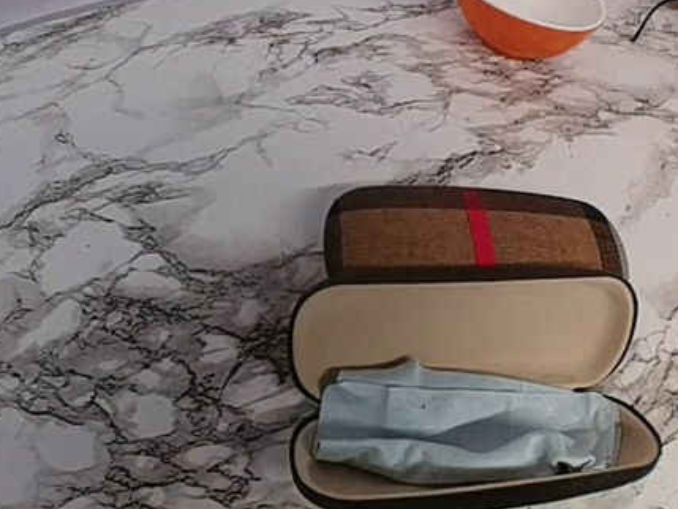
distance camera to the spot at pixel [334, 105] (inches): 13.1
nearer of the spot at pixel [24, 437] and the spot at pixel [408, 52]: spot at pixel [24, 437]
deeper object, the spot at pixel [644, 45] vs the spot at pixel [664, 429]: spot at pixel [644, 45]
